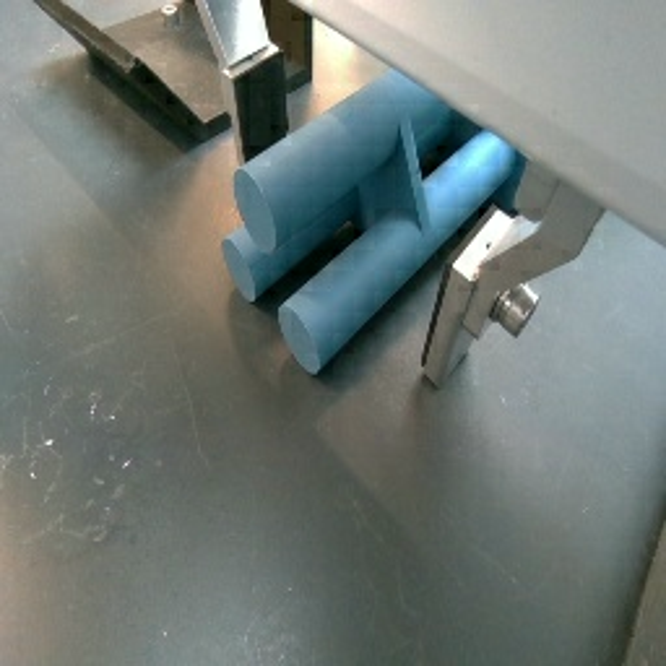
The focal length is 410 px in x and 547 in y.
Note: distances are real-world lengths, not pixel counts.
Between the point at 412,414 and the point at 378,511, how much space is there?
0.026m

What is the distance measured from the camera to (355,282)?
12.4 centimetres

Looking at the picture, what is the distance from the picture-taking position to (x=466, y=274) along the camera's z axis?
11.2 centimetres

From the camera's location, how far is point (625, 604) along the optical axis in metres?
0.097

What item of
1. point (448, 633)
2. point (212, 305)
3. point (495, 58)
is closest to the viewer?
point (495, 58)

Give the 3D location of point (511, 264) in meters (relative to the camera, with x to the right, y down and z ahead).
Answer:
(0.047, -0.013, 0.103)

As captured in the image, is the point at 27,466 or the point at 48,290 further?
the point at 48,290

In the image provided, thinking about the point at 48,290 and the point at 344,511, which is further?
the point at 48,290

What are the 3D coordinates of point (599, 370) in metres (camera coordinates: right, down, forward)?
(0.090, 0.009, 0.133)

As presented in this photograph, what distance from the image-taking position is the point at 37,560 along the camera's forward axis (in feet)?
0.323

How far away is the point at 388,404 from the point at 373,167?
55 millimetres

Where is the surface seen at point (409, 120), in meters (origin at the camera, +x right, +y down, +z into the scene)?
(0.026, -0.050, 0.127)

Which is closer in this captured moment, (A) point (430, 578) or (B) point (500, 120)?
(B) point (500, 120)

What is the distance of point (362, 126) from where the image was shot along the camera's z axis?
11.7 centimetres

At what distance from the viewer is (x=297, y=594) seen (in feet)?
0.315

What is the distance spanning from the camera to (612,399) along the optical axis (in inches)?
4.99

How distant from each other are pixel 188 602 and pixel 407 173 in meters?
0.109

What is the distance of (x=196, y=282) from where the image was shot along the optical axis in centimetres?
14.9

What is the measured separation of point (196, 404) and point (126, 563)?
3.7cm

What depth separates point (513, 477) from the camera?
11.3 cm

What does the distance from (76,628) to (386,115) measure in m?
0.128

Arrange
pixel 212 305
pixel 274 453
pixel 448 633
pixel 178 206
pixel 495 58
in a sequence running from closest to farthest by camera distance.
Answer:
pixel 495 58 → pixel 448 633 → pixel 274 453 → pixel 212 305 → pixel 178 206

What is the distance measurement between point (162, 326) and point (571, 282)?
151 mm
